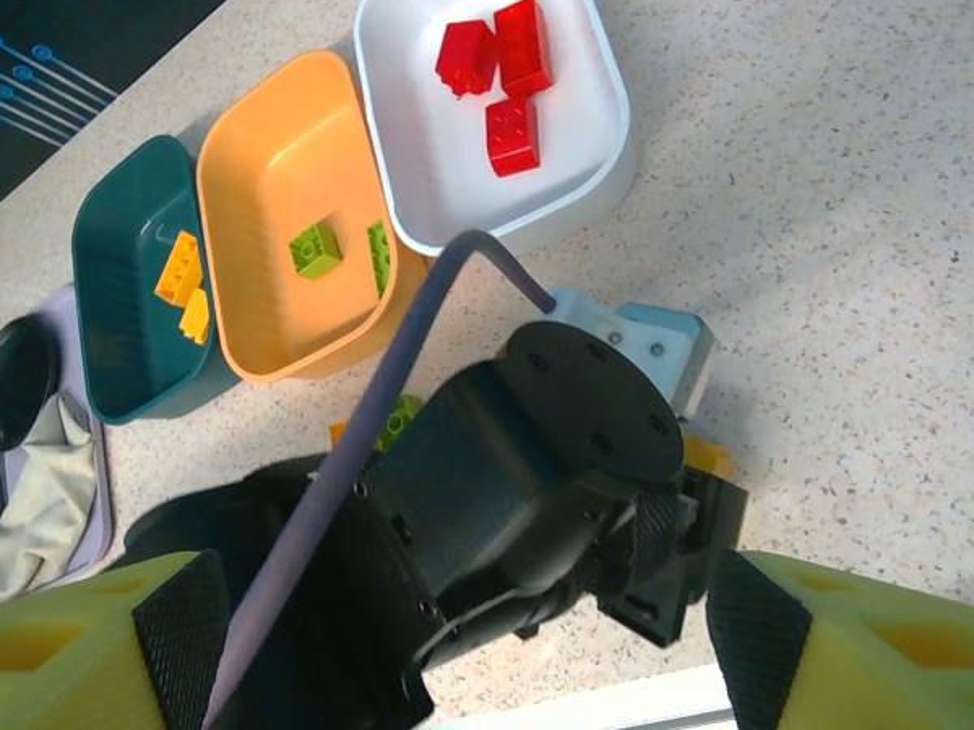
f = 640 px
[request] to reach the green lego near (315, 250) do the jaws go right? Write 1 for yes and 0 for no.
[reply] 0
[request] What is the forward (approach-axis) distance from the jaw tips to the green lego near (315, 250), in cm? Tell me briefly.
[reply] Around 41 centimetres forward.
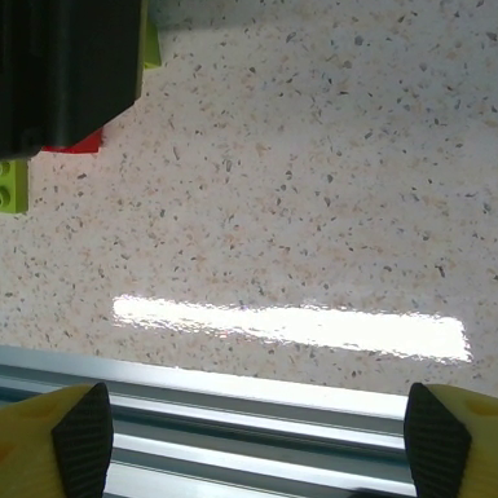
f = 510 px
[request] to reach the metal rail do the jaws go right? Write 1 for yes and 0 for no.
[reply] 0
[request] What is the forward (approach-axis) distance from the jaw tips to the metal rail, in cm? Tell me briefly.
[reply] Around 11 centimetres forward.
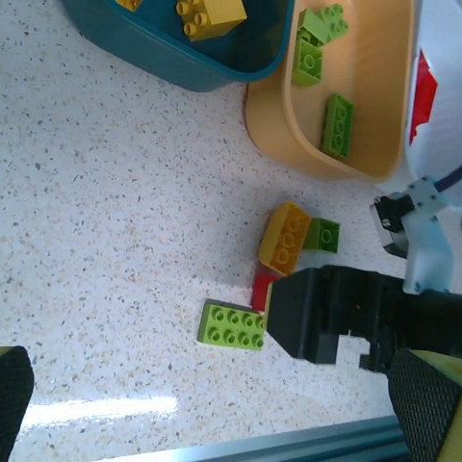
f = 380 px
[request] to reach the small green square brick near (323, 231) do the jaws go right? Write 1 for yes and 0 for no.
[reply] 1
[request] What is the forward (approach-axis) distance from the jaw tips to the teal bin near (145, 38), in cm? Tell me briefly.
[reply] Around 18 centimetres forward.
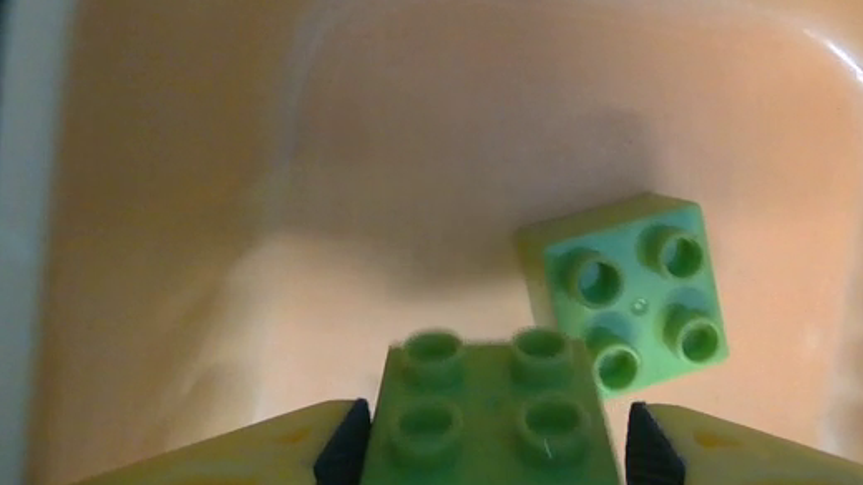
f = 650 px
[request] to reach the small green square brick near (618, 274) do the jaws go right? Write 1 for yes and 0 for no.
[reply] 1
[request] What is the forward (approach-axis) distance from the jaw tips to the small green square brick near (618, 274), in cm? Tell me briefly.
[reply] Around 3 centimetres forward.
